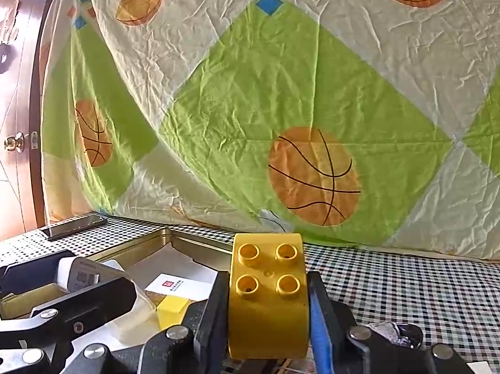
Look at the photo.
(1) What's the grasp width for the small yellow block located at (268, 291)?
Solution: approximately 3.0 cm
(2) Compare the depth of the basketball-print sheet located at (337, 75) and the small yellow block located at (268, 291); which is closer to the camera?
Solution: the small yellow block
